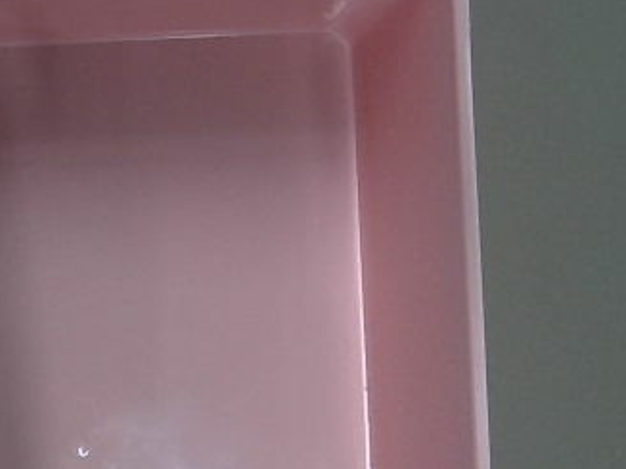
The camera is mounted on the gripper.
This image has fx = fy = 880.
depth of the surface at (412, 89): 282 millimetres.
distance from camera to the surface at (366, 312): 342 millimetres.
distance camera to the surface at (567, 378): 361 millimetres.
